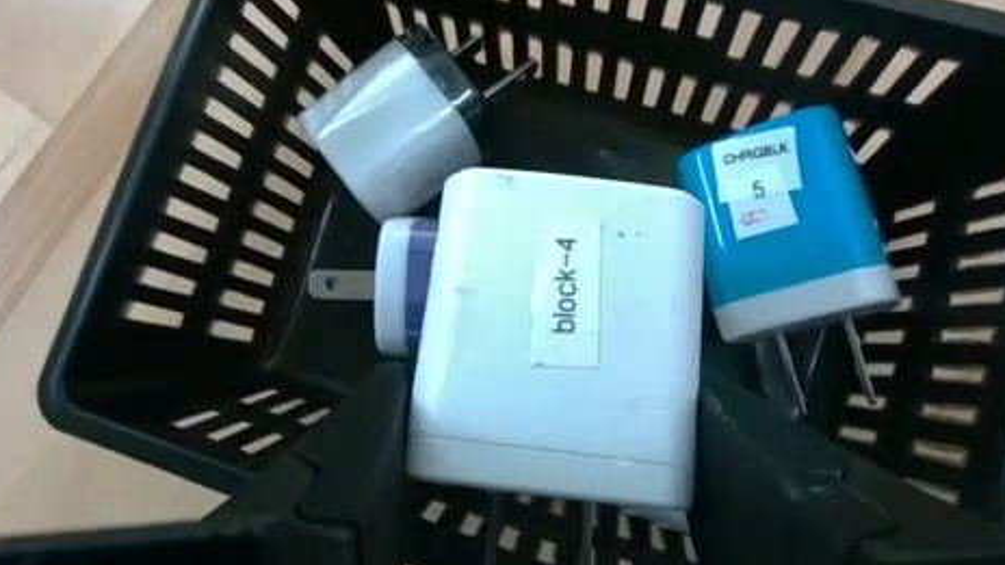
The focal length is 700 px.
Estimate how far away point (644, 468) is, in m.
0.088
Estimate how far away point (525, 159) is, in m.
0.168
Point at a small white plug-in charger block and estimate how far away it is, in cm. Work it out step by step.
Position in the image: (555, 377)
Edge pixels: (547, 494), (580, 177)
Apparent span = sqrt((580 - 547)^2 + (494 - 177)^2) = 319 px
True span ≈ 4.1 cm
Distance from the camera = focal length * true span / apparent span = 700 * 4.1 / 319 = 9.0 cm
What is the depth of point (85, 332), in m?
0.121
